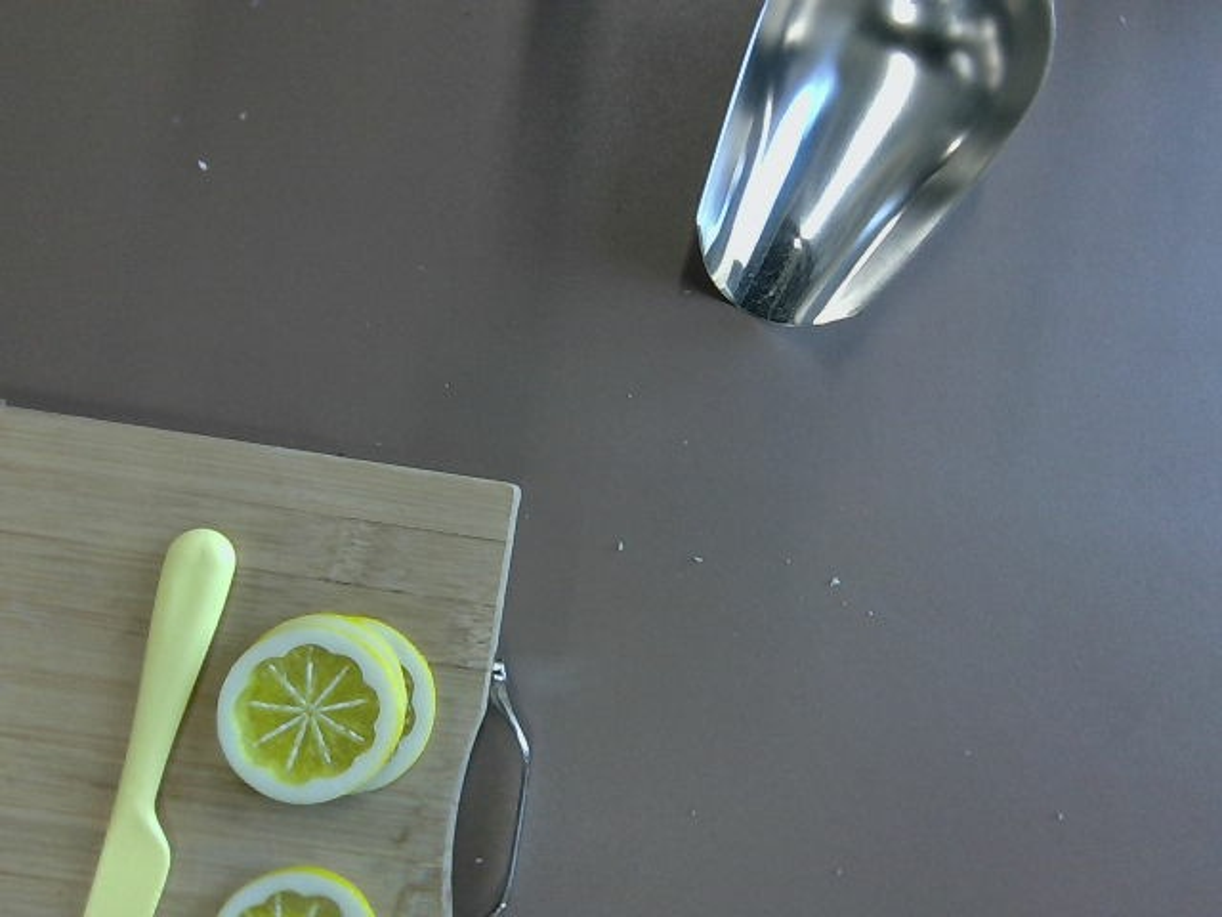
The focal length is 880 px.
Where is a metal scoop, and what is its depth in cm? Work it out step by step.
Pixel: (871, 106)
Endpoints: (732, 103), (974, 180)
Apparent size = √((974 - 732)² + (180 - 103)²) = 254 px
Physical size ≈ 9.3 cm
Depth = focal length · physical size / apparent size = 880 · 9.3 / 254 = 32.2 cm
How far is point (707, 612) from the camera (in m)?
0.33
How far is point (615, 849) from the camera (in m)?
0.32
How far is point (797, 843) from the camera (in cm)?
32.4
